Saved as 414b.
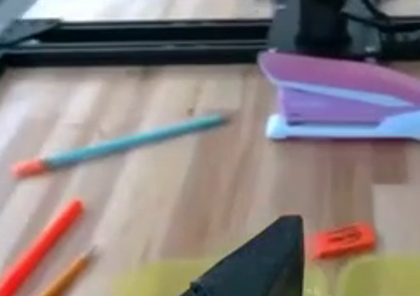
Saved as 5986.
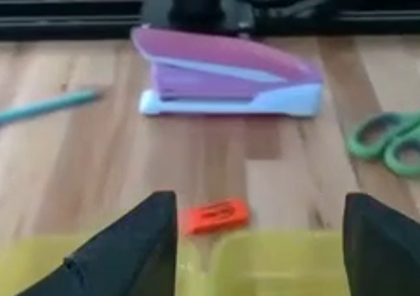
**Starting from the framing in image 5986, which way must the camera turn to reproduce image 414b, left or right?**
left

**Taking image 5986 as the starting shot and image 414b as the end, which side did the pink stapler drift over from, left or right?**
left

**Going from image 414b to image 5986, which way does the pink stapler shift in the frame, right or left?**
left

